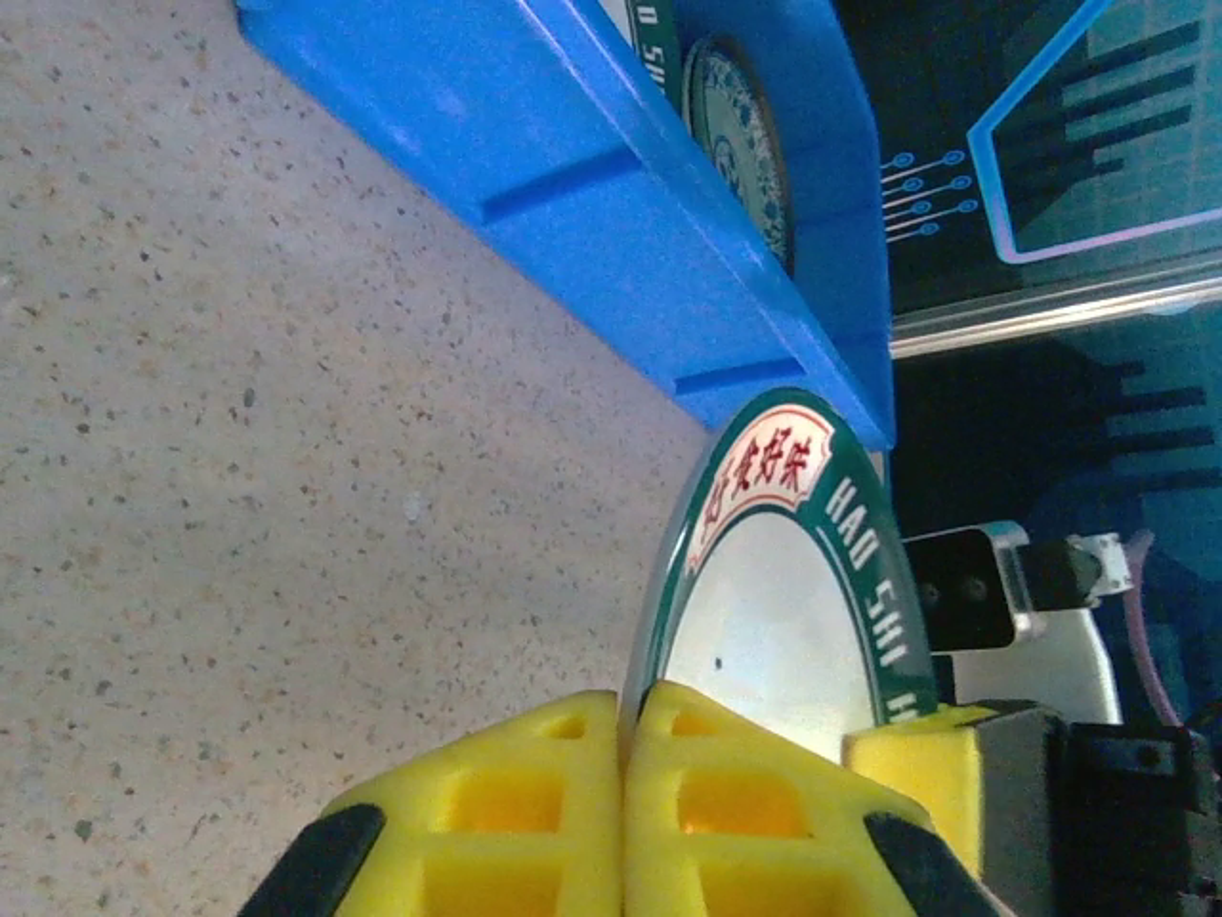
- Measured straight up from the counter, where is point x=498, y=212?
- 22 mm
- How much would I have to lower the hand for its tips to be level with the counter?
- 133 mm
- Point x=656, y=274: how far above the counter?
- 55 mm
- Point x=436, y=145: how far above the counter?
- 24 mm
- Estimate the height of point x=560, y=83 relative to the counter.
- 78 mm
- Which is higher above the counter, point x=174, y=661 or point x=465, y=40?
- point x=465, y=40
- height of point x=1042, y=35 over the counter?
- 200 mm
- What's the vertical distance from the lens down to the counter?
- 185 mm
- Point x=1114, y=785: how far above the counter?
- 183 mm
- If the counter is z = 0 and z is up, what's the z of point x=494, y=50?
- 68 mm
